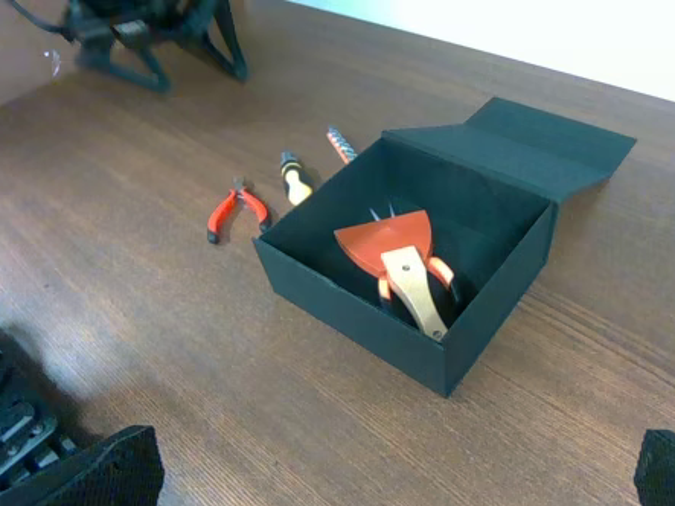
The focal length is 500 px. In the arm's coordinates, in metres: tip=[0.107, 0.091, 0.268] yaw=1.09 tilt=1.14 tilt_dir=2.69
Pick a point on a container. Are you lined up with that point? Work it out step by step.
Container: pixel (374, 311)
Going straight down, the gripper lands: below the picture
Gap right in the picture ~ -0.035 m
Gap up in the picture ~ 0.191 m
Picture right, in the arm's axes = (cos(yaw), sin(yaw)) = (cos(1.09), sin(1.09)) = (0.462, 0.887)
Picture up, in the arm's axes = (-sin(yaw), cos(yaw)) = (-0.887, 0.462)
Move = gap right * picture right + gap up * picture up = -0.035 * (0.462, 0.887) + 0.191 * (-0.887, 0.462) = (-0.186, 0.057) m
Target = tip + move = (0.107, 0.091) + (-0.186, 0.057) = (-0.079, 0.148) m
Length of the move = sqrt((-0.186)**2 + 0.057**2) = 0.195 m
Lined up (within 0.02 m)? 0.195 >= 0.02, so no
